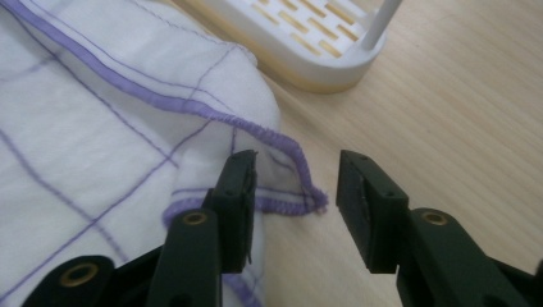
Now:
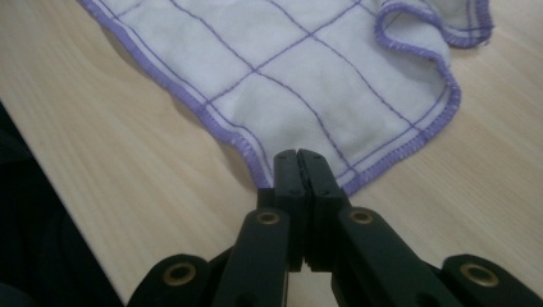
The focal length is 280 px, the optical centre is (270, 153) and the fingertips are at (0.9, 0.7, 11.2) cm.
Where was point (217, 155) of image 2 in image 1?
out of view
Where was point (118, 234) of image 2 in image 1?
out of view
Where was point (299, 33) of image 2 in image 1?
[78, 223]
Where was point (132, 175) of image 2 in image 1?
out of view
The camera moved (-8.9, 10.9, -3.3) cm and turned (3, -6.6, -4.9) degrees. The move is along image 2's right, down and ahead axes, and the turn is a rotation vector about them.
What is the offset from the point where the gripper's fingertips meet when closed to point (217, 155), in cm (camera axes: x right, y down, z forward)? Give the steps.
In image 1: out of view, so can't triangulate
Depth ≈ 14.2 cm
Right of the camera = (x - centre x) * depth / focal length = (217 - 270) * 14.2 / 280 = -2.7 cm
Down from the camera = (y - centre y) * depth / focal length = (155 - 153) * 14.2 / 280 = 0.1 cm
Offset = (right, down, depth) - fingertips = (-2.7, 0.1, 14.2) - (0.9, 0.7, 11.2) = (-3.6, -0.6, 3.0) cm
If I closed now, would that point be between the fingertips? no
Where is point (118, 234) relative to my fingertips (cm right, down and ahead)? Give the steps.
In image 1: out of view, so can't triangulate
Depth ≈ 12.7 cm
Right of the camera = (x - centre x) * depth / focal length = (118 - 270) * 12.7 / 280 = -6.9 cm
Down from the camera = (y - centre y) * depth / focal length = (234 - 153) * 12.7 / 280 = 3.7 cm
Offset = (right, down, depth) - fingertips = (-6.9, 3.7, 12.7) - (0.9, 0.7, 11.2) = (-7.8, 3.0, 1.5) cm
If I closed now, would that point be between the fingertips? no
